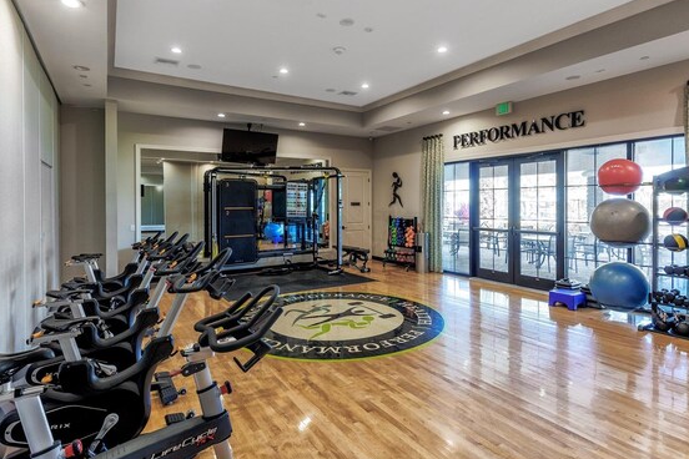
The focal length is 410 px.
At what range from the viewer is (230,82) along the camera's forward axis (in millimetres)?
7288

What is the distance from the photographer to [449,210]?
900cm

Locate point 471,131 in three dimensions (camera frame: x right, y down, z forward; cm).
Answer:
(251, -194, 816)

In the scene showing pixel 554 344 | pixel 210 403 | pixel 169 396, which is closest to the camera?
pixel 210 403

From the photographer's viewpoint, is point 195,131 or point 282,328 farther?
point 195,131

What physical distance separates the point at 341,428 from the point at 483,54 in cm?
553

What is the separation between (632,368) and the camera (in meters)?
3.77

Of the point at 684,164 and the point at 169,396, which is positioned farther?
the point at 684,164

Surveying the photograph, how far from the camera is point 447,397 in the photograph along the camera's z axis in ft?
10.5

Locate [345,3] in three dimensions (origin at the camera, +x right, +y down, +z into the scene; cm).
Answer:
(0, -245, 447)

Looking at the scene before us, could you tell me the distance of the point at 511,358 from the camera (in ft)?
13.1

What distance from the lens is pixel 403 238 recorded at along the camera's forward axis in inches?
376

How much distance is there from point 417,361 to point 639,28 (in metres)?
4.49

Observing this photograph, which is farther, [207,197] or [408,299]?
[207,197]

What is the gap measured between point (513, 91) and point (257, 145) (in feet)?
17.2

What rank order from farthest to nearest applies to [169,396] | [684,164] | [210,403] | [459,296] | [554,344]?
1. [459,296]
2. [684,164]
3. [554,344]
4. [169,396]
5. [210,403]

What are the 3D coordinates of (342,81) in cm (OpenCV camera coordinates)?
(-4, -261, 726)

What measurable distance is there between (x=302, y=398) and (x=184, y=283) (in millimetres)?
1297

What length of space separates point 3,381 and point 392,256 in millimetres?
8750

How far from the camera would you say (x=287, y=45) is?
5621mm

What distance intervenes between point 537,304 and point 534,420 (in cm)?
372

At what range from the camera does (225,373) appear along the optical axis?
3716 mm

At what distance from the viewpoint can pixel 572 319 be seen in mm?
5388
